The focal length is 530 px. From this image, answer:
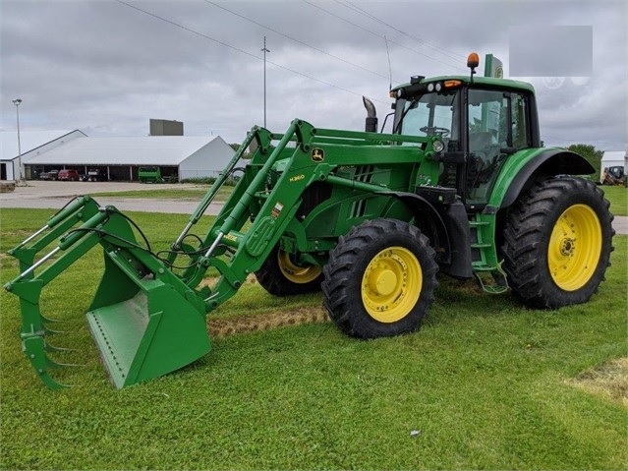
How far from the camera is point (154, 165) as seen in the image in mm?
49844

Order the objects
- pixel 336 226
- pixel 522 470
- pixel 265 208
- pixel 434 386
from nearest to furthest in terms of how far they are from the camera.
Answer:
1. pixel 522 470
2. pixel 434 386
3. pixel 265 208
4. pixel 336 226

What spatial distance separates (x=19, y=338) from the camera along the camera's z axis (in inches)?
184

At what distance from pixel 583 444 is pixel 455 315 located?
2.52 metres

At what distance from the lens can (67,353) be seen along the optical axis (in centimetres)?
432

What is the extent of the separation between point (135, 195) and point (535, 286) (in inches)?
1043

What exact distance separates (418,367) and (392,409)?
71 cm

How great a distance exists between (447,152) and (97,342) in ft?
12.5

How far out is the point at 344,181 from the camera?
500 centimetres

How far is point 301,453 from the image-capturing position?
294 cm

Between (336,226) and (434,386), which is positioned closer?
(434,386)

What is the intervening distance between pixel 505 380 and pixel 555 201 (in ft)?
7.88

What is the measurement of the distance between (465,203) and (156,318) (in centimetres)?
341

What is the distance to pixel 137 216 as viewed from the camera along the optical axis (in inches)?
622

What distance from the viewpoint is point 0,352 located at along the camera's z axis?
14.3ft

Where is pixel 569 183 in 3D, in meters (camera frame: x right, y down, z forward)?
(2.75, -0.56, 5.65)

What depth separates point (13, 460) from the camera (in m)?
2.90

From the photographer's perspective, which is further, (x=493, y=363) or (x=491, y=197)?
(x=491, y=197)

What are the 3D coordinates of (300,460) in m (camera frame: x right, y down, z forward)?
(-0.08, 1.24, 2.89)

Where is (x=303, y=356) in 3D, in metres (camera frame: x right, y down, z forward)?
(-0.09, 0.98, 4.26)

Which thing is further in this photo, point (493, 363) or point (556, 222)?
point (556, 222)

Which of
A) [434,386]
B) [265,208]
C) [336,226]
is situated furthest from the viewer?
[336,226]

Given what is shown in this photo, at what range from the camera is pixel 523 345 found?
458cm
